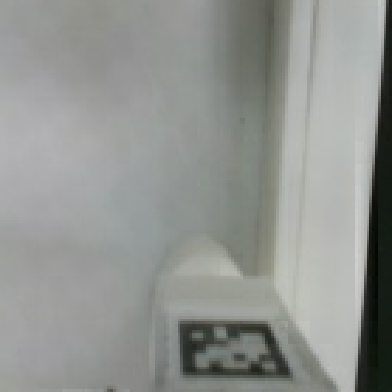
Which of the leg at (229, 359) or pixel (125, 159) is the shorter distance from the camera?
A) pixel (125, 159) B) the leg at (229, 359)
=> B
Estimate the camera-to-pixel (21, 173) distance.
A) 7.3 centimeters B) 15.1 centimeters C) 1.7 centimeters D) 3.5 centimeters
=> B
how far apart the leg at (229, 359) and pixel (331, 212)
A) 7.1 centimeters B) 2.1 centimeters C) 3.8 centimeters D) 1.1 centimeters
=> A
